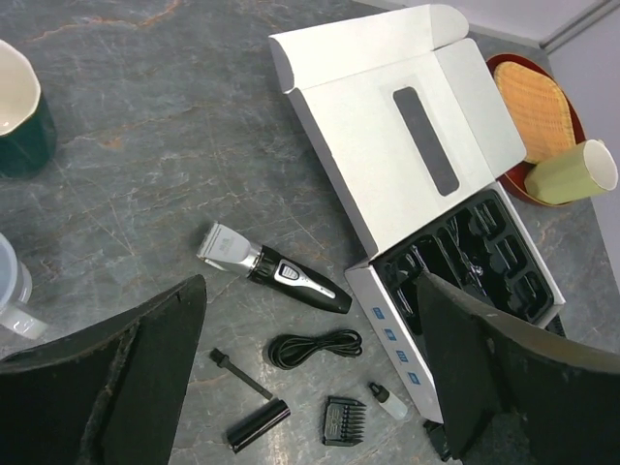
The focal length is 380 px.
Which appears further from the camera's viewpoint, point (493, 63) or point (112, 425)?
point (493, 63)

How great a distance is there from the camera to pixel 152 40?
17.43 inches

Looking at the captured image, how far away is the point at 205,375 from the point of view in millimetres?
382

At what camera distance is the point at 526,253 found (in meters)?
0.549

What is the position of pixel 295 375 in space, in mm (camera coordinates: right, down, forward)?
(-22, 157, 420)

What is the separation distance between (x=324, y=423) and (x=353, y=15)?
22.86 inches

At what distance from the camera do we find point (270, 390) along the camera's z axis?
40.5cm

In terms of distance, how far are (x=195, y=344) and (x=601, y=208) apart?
34.31 inches

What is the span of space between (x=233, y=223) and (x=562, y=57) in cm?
83.1

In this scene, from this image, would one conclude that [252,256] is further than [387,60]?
No

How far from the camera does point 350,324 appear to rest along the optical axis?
0.463m

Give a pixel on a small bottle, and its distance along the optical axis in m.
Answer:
(388, 398), 0.442 m

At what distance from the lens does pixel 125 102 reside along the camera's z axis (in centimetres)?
41.3

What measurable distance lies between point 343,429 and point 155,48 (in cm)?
48.7

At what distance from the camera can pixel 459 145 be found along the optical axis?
1.722ft

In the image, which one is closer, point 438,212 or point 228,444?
point 228,444

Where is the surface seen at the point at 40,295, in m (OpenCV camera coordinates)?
(-0.249, 0.056, 0.340)

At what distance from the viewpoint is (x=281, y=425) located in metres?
0.401
